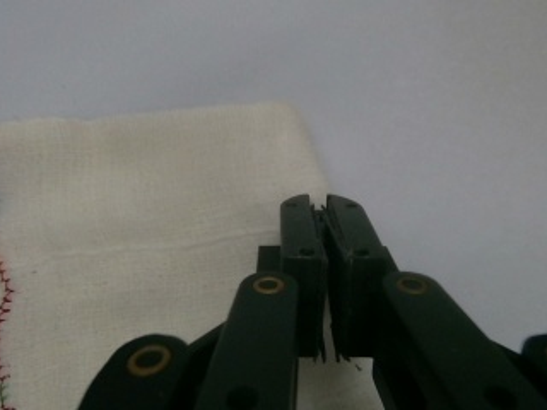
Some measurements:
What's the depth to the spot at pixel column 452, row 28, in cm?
About 16.7 cm.
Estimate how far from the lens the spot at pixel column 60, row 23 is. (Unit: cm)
16.6 cm or so.
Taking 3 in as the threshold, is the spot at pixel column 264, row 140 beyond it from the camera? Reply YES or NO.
YES.
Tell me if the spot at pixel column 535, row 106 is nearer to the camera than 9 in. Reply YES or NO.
YES.
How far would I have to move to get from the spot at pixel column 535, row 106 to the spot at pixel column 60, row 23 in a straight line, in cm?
Best guess: 20.8 cm.
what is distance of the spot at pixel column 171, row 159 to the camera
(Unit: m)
0.137 m.
